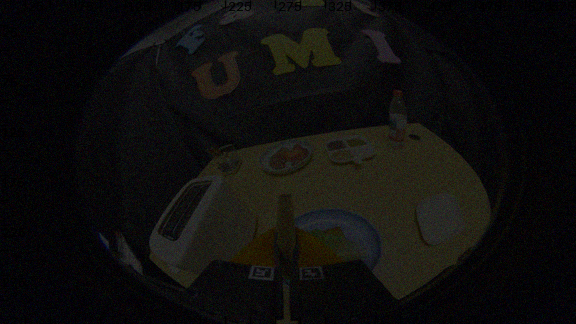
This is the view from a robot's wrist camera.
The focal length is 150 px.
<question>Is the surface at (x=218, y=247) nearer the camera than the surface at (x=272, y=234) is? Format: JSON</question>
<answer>{"answer": false}</answer>
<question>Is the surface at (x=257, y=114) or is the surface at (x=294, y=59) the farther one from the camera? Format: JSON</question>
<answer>{"answer": "surface at (x=257, y=114)"}</answer>
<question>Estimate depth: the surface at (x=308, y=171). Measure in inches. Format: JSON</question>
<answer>{"answer_in": 17.4}</answer>
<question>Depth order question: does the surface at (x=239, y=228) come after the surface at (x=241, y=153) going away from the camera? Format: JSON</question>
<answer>{"answer": false}</answer>
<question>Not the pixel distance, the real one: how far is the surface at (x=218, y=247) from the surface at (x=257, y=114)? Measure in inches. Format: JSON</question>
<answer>{"answer_in": 29.0}</answer>
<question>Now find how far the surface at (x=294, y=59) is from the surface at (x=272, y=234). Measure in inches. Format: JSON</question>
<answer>{"answer_in": 31.4}</answer>
